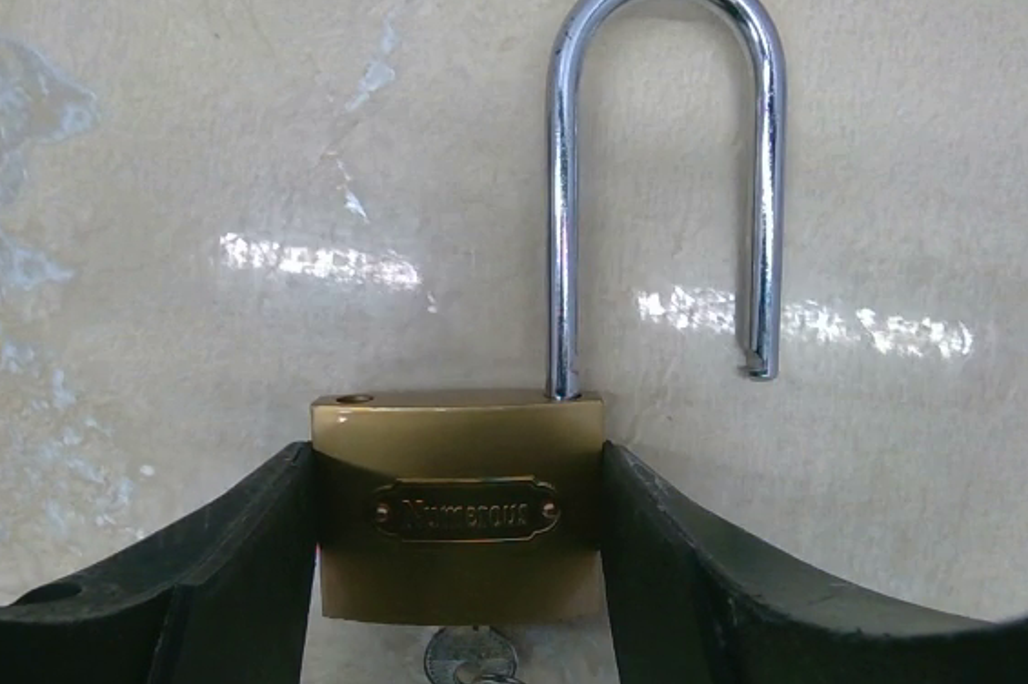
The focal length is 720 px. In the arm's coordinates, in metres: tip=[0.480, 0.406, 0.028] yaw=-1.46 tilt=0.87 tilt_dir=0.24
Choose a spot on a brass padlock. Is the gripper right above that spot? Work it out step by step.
Brass padlock: at (463, 546)
Going straight down, the gripper lands at: (460, 460)
Offset right in the image ≈ 0.002 m
Offset up in the image ≈ -0.015 m
Image right, in the arm's axes = (cos(yaw), sin(yaw)) = (cos(-1.46), sin(-1.46)) = (0.111, -0.994)
Image up, in the arm's axes = (-sin(yaw), cos(yaw)) = (0.994, 0.111)
Move = offset right × image right + offset up × image up = 0.002 × (0.111, -0.994) + (-0.015) × (0.994, 0.111) = (-0.015, -0.004) m
Goal = tip + move = (0.480, 0.406) + (-0.015, -0.004) = (0.465, 0.402) m
Length of the move = √((-0.015)² + (-0.004)²) = 0.016 m
Lined up (within 0.02 m)? 0.016 < 0.02, so yes
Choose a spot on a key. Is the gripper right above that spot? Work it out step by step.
Key: at (463, 661)
Going straight down, the gripper lands at: (460, 460)
Offset right in the image ≈ 0.000 m
Offset up in the image ≈ -0.045 m
Image right, in the arm's axes = (cos(yaw), sin(yaw)) = (cos(-1.46), sin(-1.46)) = (0.111, -0.994)
Image up, in the arm's axes = (-sin(yaw), cos(yaw)) = (0.994, 0.111)
Move = offset right × image right + offset up × image up = 0.000 × (0.111, -0.994) + (-0.045) × (0.994, 0.111) = (-0.045, -0.005) m
Goal = tip + move = (0.480, 0.406) + (-0.045, -0.005) = (0.435, 0.401) m
Length of the move = √((-0.045)² + (-0.005)²) = 0.045 m
Lined up (within 0.02 m)? 0.045 ≥ 0.02, so no
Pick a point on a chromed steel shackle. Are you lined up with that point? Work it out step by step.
Chromed steel shackle: at (564, 182)
Going straight down, the gripper lands at: (460, 460)
Offset right in the image ≈ 0.022 m
Offset up in the image ≈ 0.058 m
Image right, in the arm's axes = (cos(yaw), sin(yaw)) = (cos(-1.46), sin(-1.46)) = (0.111, -0.994)
Image up, in the arm's axes = (-sin(yaw), cos(yaw)) = (0.994, 0.111)
Move = offset right × image right + offset up × image up = 0.022 × (0.111, -0.994) + 0.058 × (0.994, 0.111) = (0.060, -0.015) m
Goal = tip + move = (0.480, 0.406) + (0.060, -0.015) = (0.540, 0.391) m
Length of the move = √(0.060² + (-0.015)²) = 0.062 m
Lined up (within 0.02 m)? 0.062 ≥ 0.02, so no
